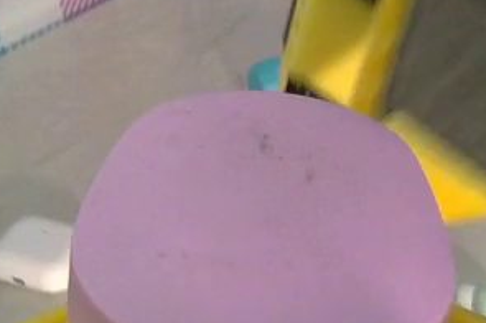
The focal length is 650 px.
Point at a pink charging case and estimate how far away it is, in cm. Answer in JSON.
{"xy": [261, 279], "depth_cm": 5.6}
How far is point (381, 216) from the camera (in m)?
0.065
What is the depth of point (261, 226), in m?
0.062
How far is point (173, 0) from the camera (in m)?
0.752
